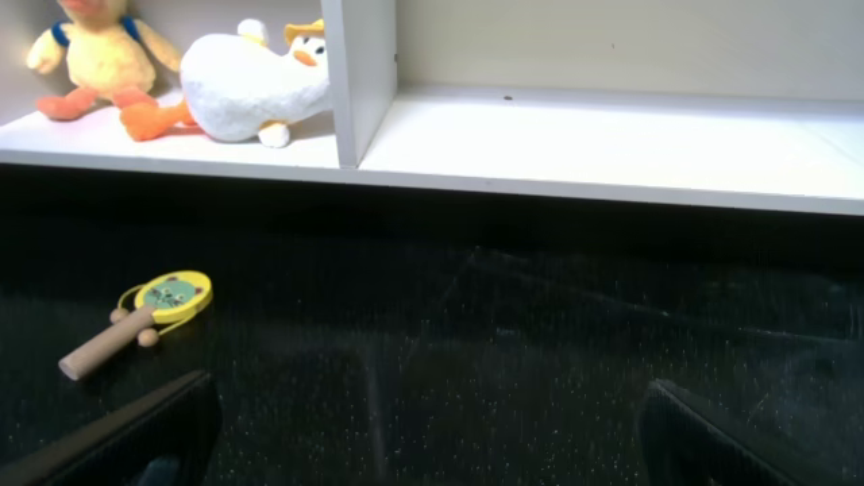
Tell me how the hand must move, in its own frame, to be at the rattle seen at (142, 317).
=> left by 19.8 cm; down by 11.0 cm; forward by 16.3 cm
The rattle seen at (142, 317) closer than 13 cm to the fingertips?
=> no
